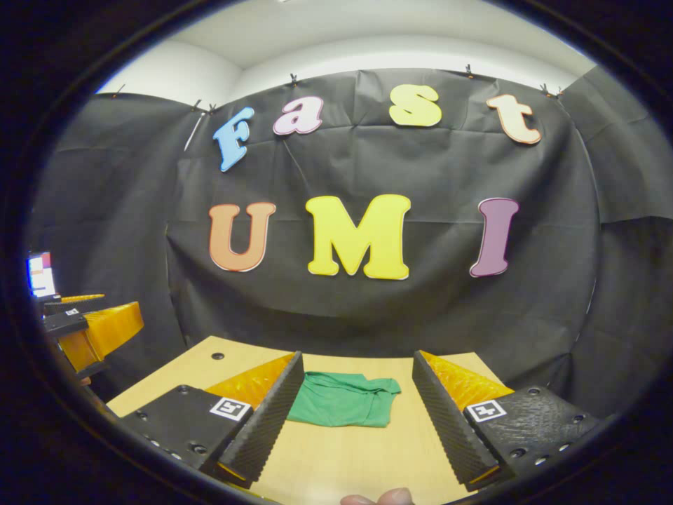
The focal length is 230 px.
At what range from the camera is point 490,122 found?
21.79 inches

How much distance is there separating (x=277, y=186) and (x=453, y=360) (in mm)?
990

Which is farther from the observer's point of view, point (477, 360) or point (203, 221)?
point (203, 221)

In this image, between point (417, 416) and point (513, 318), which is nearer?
point (417, 416)

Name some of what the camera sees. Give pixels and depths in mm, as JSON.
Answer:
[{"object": "green shirt", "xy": [341, 408], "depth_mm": 449}]

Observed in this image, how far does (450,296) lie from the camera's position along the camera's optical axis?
0.673 m

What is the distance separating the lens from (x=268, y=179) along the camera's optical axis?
79.6 cm

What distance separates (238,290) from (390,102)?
3.361ft

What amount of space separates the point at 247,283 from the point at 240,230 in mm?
235

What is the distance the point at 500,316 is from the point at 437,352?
0.947 ft

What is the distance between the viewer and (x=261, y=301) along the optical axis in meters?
0.821

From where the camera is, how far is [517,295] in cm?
58.6

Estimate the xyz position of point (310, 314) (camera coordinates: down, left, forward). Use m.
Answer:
(0.258, 0.100, 0.795)

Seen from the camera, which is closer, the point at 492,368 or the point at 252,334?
the point at 492,368

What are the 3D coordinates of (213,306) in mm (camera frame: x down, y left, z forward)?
(275, 574, 893)

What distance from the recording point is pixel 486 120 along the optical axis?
560 millimetres

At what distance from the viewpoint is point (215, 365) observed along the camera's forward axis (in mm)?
600

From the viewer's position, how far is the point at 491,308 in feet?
2.084
